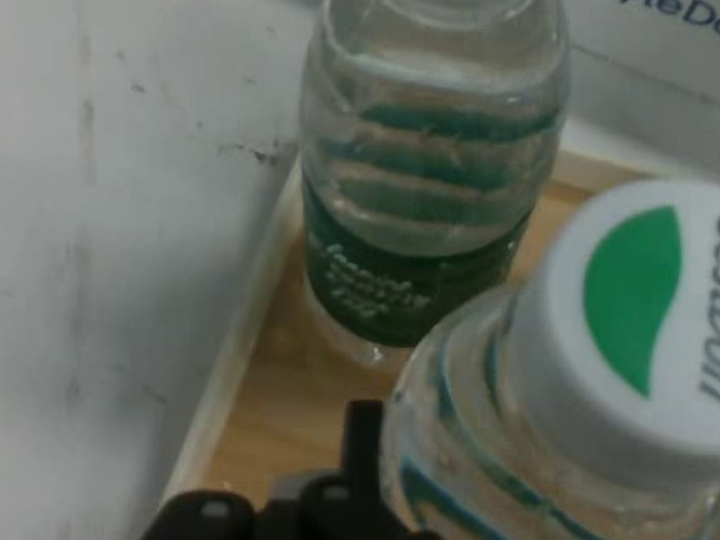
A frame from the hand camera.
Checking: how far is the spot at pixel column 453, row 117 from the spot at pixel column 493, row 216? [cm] 3.5 cm.
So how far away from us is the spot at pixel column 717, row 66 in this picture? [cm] 35.2 cm.
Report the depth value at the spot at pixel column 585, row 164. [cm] 34.5 cm.
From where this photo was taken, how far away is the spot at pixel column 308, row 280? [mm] 302 mm.
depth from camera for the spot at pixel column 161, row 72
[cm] 35.8 cm.
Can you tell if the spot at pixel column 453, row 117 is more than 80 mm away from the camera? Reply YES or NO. YES.
